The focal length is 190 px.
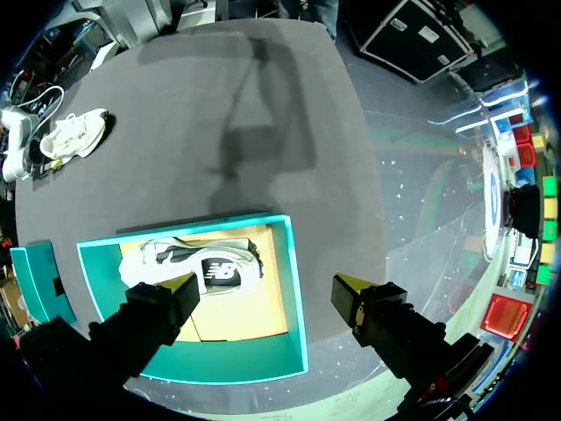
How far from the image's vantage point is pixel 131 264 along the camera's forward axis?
0.25 metres

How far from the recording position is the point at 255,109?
36.1 cm

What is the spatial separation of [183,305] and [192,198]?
297mm

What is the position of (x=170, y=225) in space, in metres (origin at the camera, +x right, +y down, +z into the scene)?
(-0.212, 0.033, 0.338)

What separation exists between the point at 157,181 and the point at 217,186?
0.448 feet

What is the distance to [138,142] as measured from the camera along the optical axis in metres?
0.32

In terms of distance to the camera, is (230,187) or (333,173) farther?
(333,173)

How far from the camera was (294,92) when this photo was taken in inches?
14.70

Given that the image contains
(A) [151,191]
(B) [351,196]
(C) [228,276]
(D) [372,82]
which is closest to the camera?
(C) [228,276]

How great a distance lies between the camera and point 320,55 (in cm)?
38.3

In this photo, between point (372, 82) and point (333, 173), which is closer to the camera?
point (333, 173)

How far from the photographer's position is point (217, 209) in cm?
35.3

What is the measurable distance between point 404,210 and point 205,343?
159.4 cm

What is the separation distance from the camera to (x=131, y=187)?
0.32 metres

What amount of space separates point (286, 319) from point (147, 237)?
1.080ft

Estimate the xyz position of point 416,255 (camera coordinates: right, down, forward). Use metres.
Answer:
(1.327, 0.426, 1.309)

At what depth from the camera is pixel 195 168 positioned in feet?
1.13

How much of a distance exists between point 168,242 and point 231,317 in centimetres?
20.8

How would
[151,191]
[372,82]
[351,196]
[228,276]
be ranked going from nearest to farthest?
1. [228,276]
2. [151,191]
3. [351,196]
4. [372,82]

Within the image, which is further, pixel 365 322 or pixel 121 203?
pixel 121 203

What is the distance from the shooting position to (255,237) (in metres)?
0.36

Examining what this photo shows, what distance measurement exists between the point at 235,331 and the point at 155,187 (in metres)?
0.36

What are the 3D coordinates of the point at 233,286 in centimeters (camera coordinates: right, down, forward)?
(-6.8, 12.9, 28.9)
